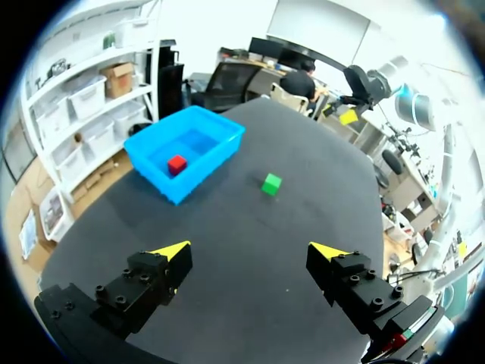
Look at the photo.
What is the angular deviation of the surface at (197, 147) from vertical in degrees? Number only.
89
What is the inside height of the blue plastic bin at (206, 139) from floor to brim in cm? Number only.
6.8
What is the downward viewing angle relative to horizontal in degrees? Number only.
48
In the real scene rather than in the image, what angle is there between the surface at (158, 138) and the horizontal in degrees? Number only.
85
